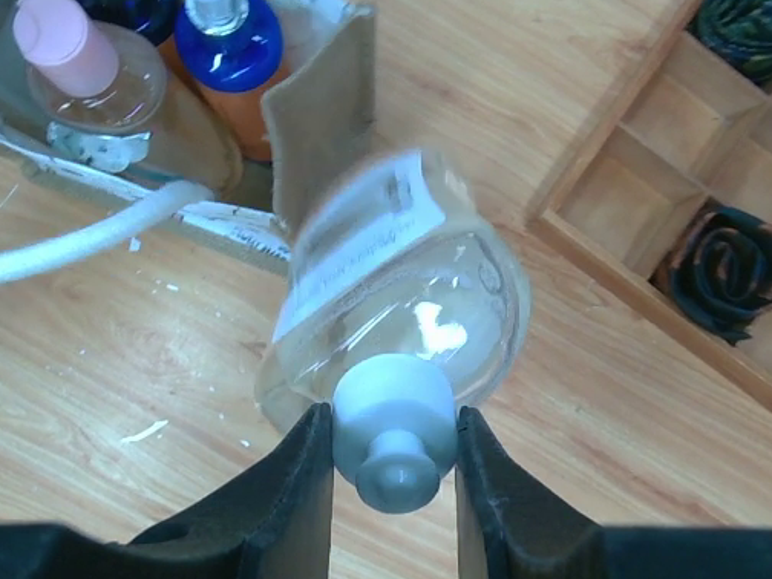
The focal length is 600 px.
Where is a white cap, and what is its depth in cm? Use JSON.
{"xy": [392, 400], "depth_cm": 13.4}
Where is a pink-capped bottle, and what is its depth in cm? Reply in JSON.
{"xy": [130, 121], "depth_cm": 27.8}
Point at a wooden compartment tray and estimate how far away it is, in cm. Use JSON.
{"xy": [696, 137], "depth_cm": 47.2}
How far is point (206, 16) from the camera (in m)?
0.277
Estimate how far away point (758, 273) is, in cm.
42.4
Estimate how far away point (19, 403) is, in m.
0.422
